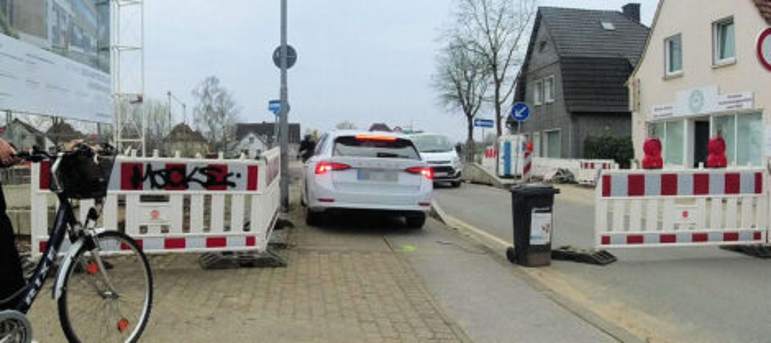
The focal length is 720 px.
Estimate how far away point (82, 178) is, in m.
4.11
